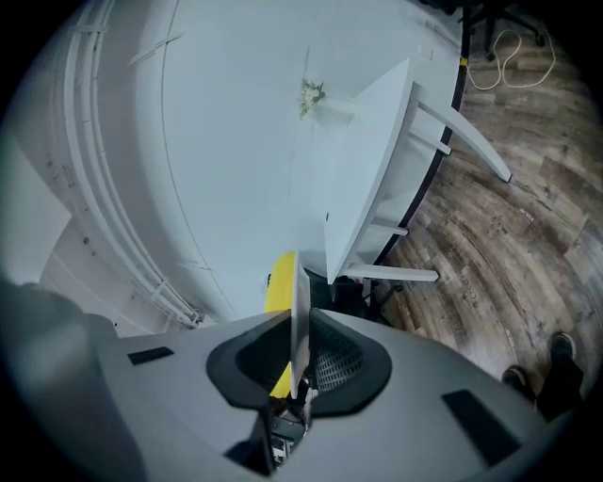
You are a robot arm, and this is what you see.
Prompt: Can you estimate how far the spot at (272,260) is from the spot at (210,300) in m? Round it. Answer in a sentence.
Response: As the crow flies, the spot at (210,300) to the spot at (272,260) is 2.5 m.

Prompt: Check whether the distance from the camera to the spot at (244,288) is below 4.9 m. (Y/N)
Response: Y

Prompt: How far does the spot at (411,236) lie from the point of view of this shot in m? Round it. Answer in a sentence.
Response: The photo places the spot at (411,236) at a depth of 1.2 m.

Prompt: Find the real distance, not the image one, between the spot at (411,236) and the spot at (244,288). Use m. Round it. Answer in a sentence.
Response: The distance separating the spot at (411,236) and the spot at (244,288) is roughly 2.4 m.

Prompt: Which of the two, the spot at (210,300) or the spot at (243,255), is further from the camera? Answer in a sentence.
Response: Of the spot at (210,300) and the spot at (243,255), the one farther from the camera is the spot at (210,300).

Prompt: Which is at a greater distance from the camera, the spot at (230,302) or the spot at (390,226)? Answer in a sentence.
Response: Of the spot at (230,302) and the spot at (390,226), the more remote from the camera is the spot at (230,302).

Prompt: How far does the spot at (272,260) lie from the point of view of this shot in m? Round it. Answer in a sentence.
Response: From the lens, the spot at (272,260) is about 1.7 m away.

